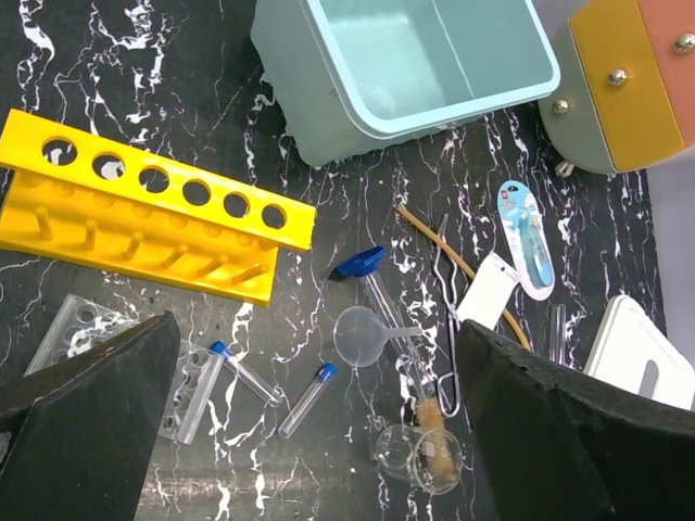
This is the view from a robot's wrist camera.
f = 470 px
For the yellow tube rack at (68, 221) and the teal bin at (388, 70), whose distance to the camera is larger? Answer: the teal bin
